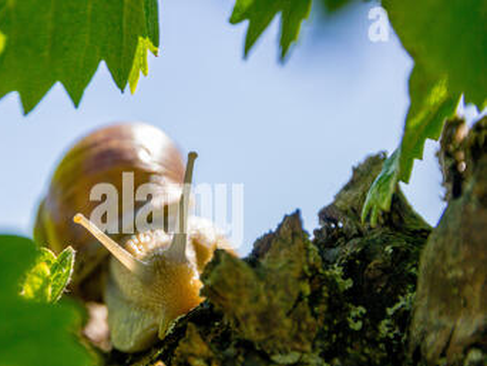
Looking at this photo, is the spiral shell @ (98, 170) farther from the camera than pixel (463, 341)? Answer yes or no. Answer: Yes
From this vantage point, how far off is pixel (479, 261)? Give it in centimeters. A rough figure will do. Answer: 11
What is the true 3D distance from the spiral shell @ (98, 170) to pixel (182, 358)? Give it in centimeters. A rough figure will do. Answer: 12
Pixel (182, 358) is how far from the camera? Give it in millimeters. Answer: 119
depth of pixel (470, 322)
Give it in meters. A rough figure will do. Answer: 0.11
